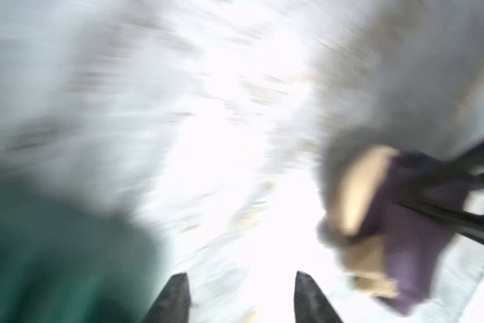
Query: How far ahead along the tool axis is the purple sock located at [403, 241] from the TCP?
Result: approx. 78 millimeters
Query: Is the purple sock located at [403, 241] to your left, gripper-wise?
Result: no
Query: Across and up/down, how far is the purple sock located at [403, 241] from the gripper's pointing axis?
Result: 116 millimeters right, 60 millimeters down
